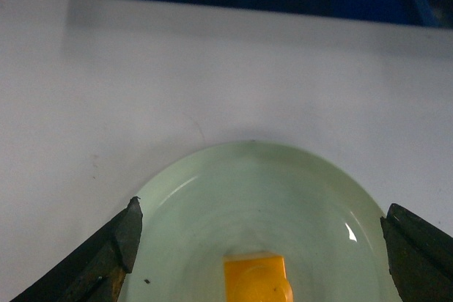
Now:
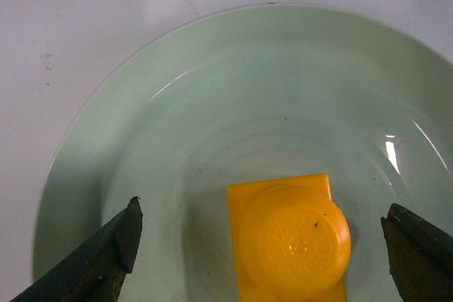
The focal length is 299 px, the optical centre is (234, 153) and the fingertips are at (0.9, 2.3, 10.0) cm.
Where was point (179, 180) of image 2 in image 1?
[186, 252]
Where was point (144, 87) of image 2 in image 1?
[165, 188]
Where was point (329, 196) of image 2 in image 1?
[284, 270]
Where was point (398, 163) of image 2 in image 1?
[333, 243]
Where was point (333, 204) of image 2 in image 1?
[284, 278]
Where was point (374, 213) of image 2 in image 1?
[316, 277]
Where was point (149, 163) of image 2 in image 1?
[165, 239]
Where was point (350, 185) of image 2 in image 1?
[301, 258]
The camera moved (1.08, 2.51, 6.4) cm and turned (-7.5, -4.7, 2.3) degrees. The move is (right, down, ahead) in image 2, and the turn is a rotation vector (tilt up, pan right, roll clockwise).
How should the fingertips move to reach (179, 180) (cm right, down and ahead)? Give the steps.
In image 1: (186, 252)
Lens distortion: small
With the camera's turn undone = (186, 252) rotated by (7.5, 4.7, -2.3) degrees = (215, 211)
Disparity in x = 215 - 179 = 36 px
Pixels from centre = 215 - 234 = -19 px
Depth = (focal length * move right - pixels from centre * move ahead) / disparity = (299 * 1.08 - (-19) * 6.4) / 36 = (322.92 - (-121.6)) / 36 = 444.52 / 36 = 12.3 cm
Right of the camera = (x - centre x) * depth / focal length = (179 - 234) * 12.3 / 299 = -2.3 cm
Down from the camera = (y - centre y) * depth / focal length = (180 - 153) * 12.3 / 299 = 1.1 cm
From the fingertips = (right, down, depth) - fingertips = (-2.3, 1.1, 12.3) - (0.9, 2.3, 10.0) = (-3.2, -1.2, 2.3) cm
Between the fingers? no
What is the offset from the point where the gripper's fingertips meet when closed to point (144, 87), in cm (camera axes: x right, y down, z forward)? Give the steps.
In image 1: (165, 188)
Lens distortion: small
With the camera's turn undone = (165, 188) rotated by (7.5, 4.7, -2.3) degrees = (191, 151)
Disparity in y = 151 - 87 = 64 px
Pixels from centre = 151 - 153 = -2 px
Depth = (focal length * move down - pixels from centre * move ahead) / disparity = (299 * 2.51 - (-2) * 6.4) / 64 = (750.49 - (-12.8)) / 64 = 763.29 / 64 = 11.9 cm
Right of the camera = (x - centre x) * depth / focal length = (144 - 234) * 11.9 / 299 = -3.6 cm
Down from the camera = (y - centre y) * depth / focal length = (87 - 153) * 11.9 / 299 = -2.6 cm
From the fingertips = (right, down, depth) - fingertips = (-3.6, -2.6, 11.9) - (0.9, 2.3, 10.0) = (-4.5, -4.9, 1.9) cm
Between the fingers? no
